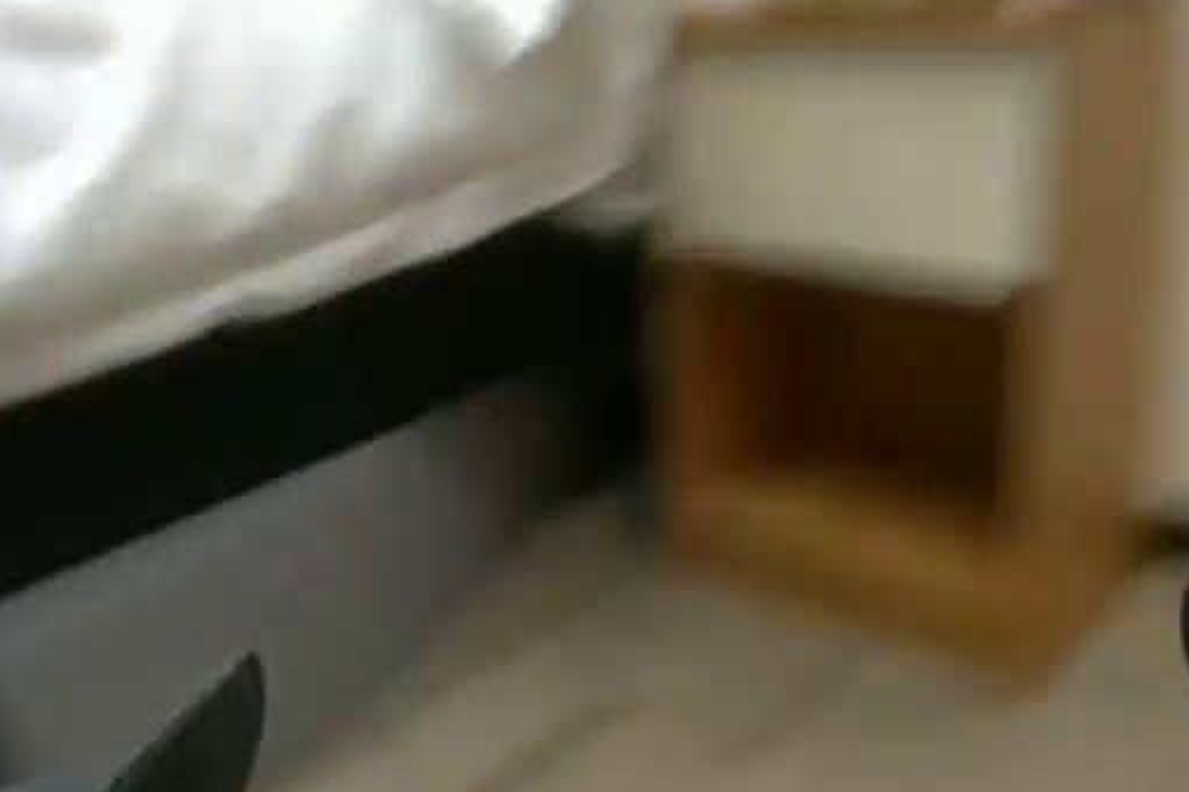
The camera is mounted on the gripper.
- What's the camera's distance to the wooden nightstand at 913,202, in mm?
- roughly 951mm
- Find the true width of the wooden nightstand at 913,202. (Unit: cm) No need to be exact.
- roughly 47cm
